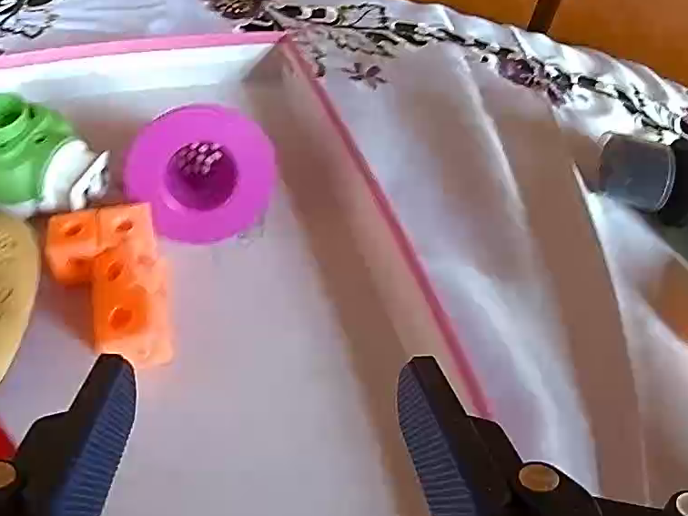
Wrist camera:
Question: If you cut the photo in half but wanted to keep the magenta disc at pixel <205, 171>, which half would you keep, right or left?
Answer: left

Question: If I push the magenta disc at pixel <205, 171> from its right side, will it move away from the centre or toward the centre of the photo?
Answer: away from the centre

